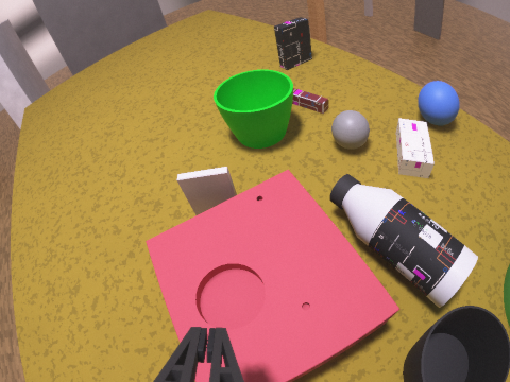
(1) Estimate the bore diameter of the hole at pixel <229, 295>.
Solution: around 5 cm
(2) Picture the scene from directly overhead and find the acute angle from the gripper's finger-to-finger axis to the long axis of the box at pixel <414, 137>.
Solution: around 71°
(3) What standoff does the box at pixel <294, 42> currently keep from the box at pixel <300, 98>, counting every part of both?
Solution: around 8 cm
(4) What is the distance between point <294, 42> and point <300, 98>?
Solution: around 12 cm
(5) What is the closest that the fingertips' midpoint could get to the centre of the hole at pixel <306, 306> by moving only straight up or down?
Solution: around 5 cm
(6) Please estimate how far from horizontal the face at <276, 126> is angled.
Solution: around 76°
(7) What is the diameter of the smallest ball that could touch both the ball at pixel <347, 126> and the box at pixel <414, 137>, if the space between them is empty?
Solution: around 4 cm
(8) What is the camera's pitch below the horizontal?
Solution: around 50°
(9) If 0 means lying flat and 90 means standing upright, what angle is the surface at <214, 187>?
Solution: around 90°
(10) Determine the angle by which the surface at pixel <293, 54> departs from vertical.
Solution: around 0°
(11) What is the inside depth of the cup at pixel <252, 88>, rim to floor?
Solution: around 6 cm
